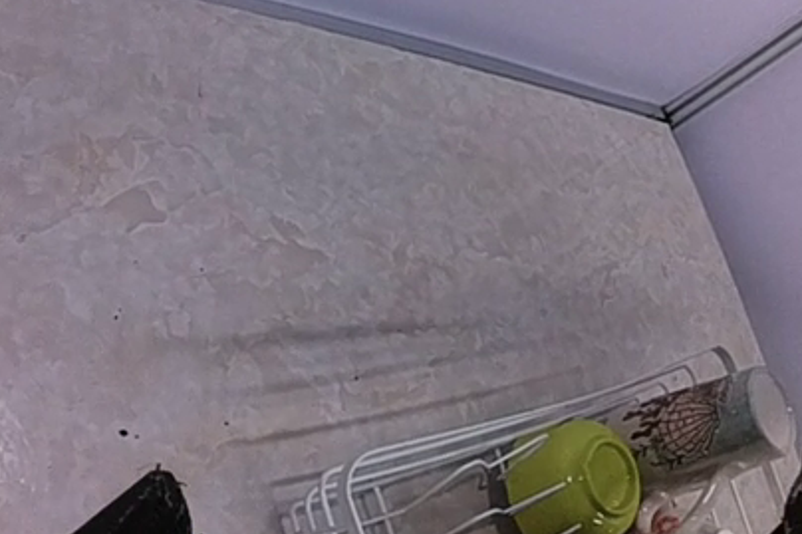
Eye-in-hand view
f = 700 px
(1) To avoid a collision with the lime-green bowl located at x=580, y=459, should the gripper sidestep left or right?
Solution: left
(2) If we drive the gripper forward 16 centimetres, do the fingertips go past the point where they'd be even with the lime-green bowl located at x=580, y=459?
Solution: no
